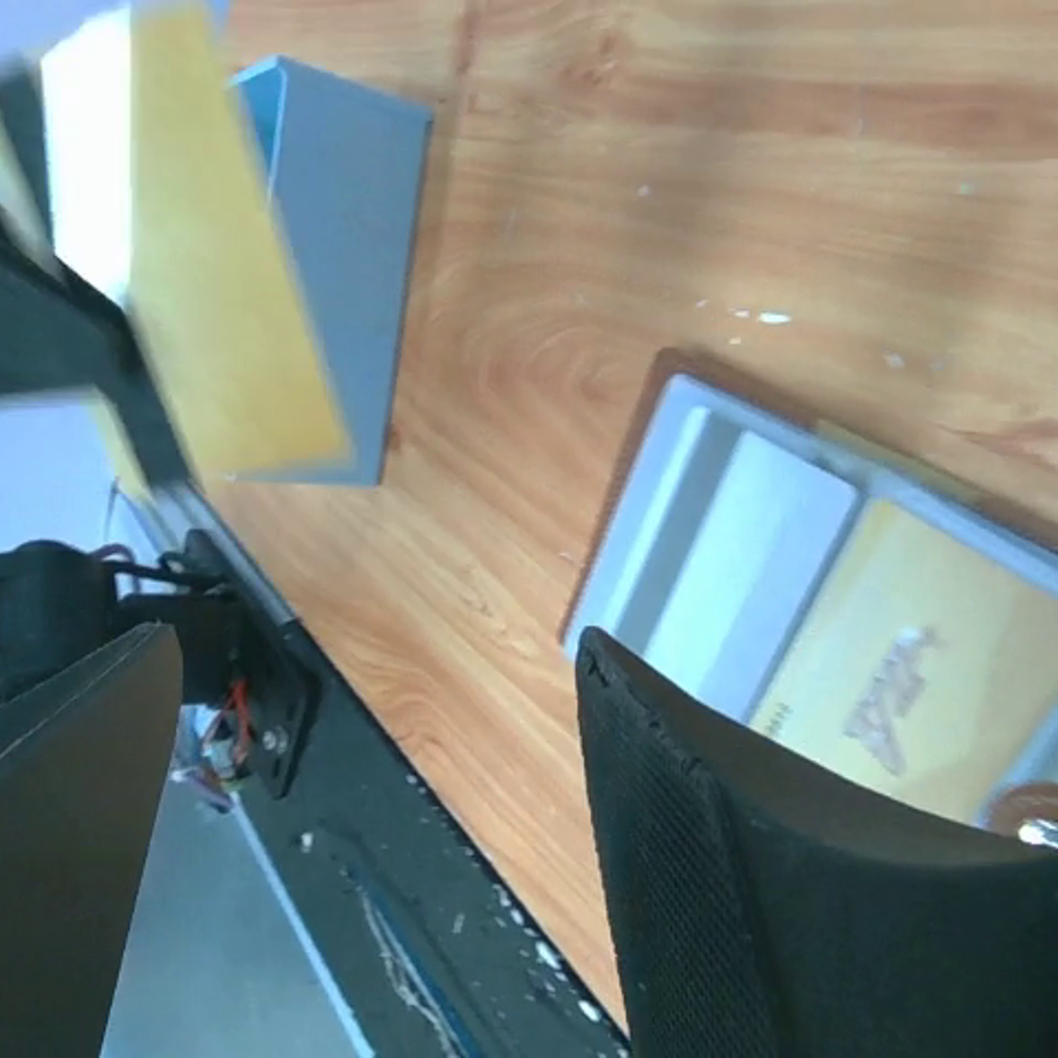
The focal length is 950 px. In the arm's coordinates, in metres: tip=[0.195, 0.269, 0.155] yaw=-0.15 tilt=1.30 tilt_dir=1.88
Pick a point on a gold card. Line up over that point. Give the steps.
Gold card: pixel (937, 655)
Spot straight below the gripper: (854, 662)
Offset right in the image ~ 0.020 m
Offset up in the image ~ 0.000 m
Image right, in the arm's axes = (cos(yaw), sin(yaw)) = (cos(-0.15), sin(-0.15)) = (0.989, -0.149)
Image up, in the arm's axes = (-sin(yaw), cos(yaw)) = (0.149, 0.989)
Move = offset right * image right + offset up * image up = 0.020 * (0.989, -0.149) + 0.000 * (0.149, 0.989) = (0.020, -0.003) m
New position = tip + move = (0.195, 0.269) + (0.020, -0.003) = (0.215, 0.266) m
Length of the move = sqrt(0.020**2 + (-0.003)**2) = 0.02022 m
Already lined up (within 0.02 m)? 0.02022 >= 0.02, so no
